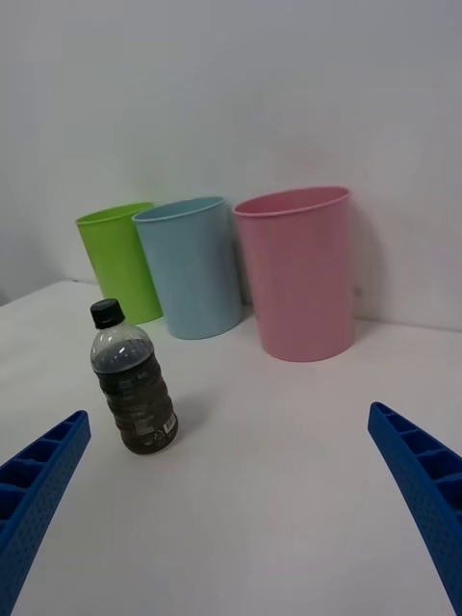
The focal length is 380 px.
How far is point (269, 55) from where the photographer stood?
1.768 ft

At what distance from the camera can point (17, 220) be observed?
122.1cm

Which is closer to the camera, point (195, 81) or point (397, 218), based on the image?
point (397, 218)

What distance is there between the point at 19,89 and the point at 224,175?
630 mm

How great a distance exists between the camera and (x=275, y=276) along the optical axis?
51.0cm

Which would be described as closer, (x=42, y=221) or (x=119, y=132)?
(x=119, y=132)

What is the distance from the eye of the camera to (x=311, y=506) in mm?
343

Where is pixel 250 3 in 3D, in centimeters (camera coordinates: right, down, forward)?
(3.3, -43.3, 52.5)

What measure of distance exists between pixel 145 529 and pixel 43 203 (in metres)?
1.00

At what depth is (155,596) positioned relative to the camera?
29.6 centimetres

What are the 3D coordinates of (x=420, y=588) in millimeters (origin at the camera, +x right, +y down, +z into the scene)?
(139, 200, 269)

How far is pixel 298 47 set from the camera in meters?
0.51

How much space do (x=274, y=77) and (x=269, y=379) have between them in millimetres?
439

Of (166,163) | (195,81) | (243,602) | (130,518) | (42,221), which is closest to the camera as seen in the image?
(243,602)

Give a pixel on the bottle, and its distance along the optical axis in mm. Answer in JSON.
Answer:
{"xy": [134, 386], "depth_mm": 400}

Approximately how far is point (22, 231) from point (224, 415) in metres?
1.08

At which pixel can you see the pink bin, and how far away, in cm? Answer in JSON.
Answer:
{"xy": [295, 275], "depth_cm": 50.0}

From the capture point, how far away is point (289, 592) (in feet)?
0.92

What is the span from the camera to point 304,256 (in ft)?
1.60
